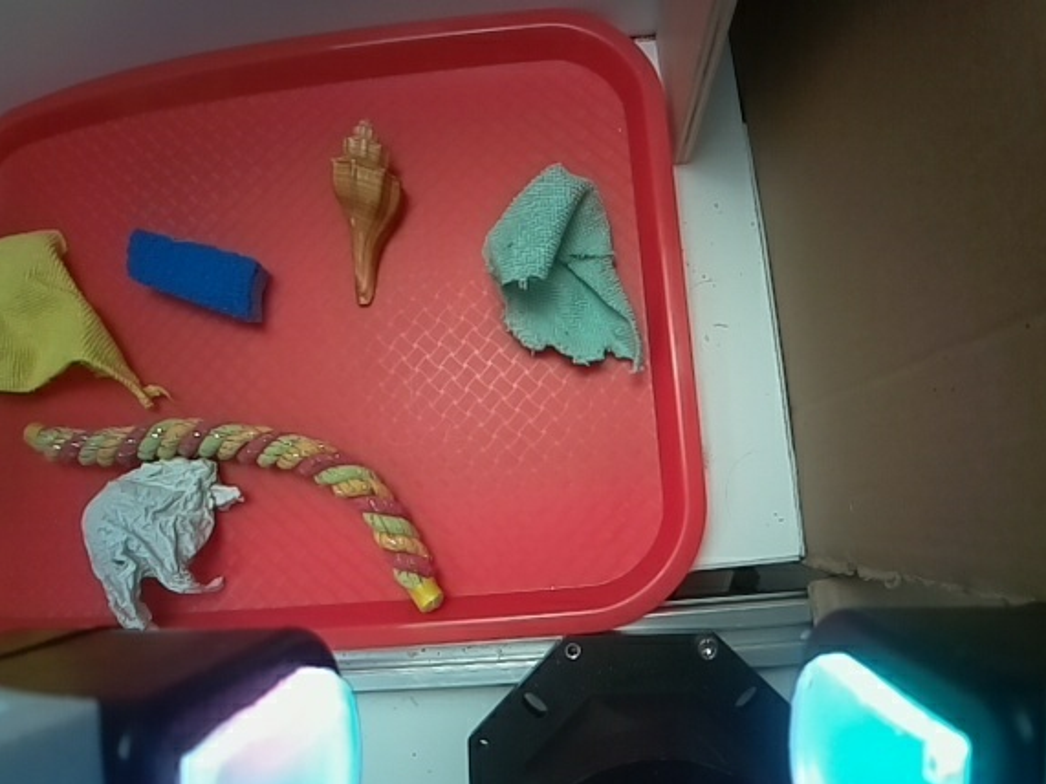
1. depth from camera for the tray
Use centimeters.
~29.7 cm
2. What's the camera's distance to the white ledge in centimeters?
~31.2 cm
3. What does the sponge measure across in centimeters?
~3.2 cm
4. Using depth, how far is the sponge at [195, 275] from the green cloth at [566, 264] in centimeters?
~18.9 cm
